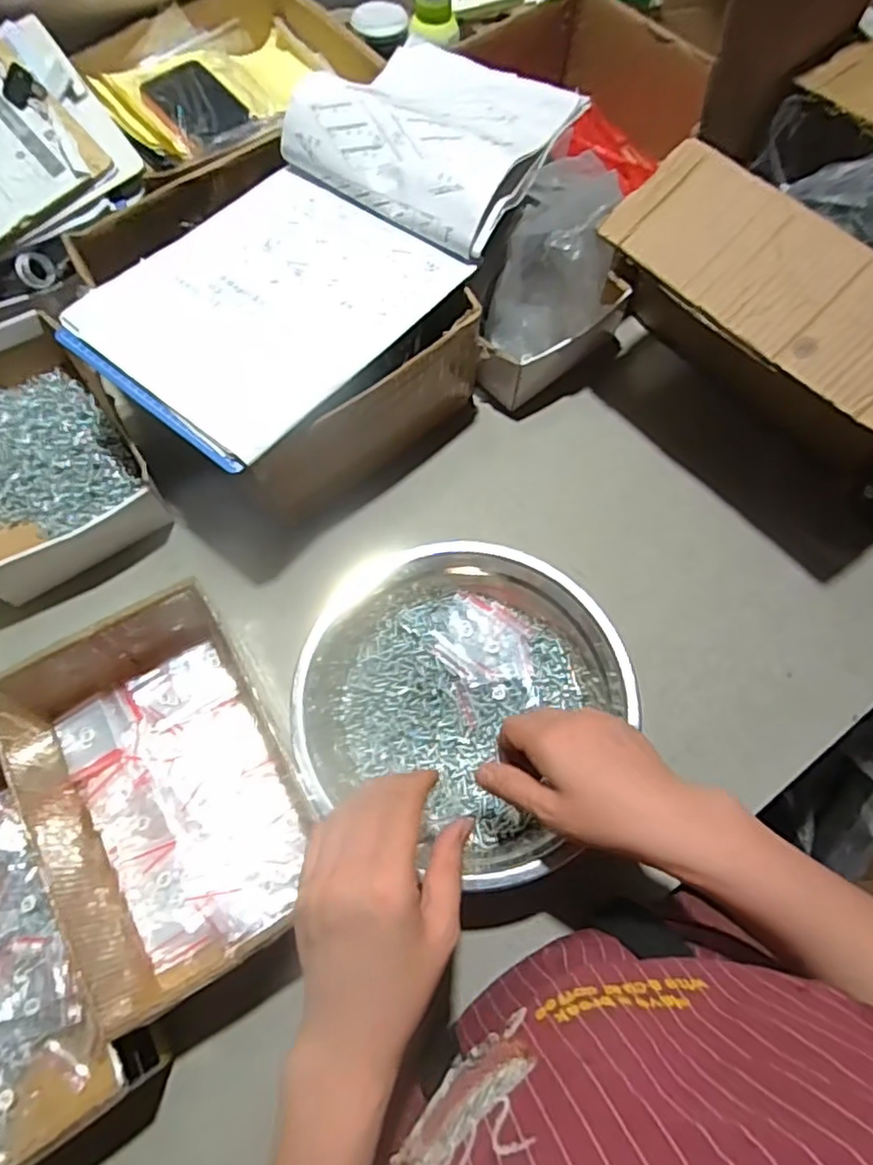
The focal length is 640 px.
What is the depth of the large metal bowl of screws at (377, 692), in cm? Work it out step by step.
Edges: (350, 576), (639, 728)
True span ~ 25.5 cm
Apparent span = sqrt((639 - 350)**2 + (728 - 576)**2) = 327 px
Depth = focal length * true span / apparent span = 640 * 25.5 / 327 = 49.9 cm
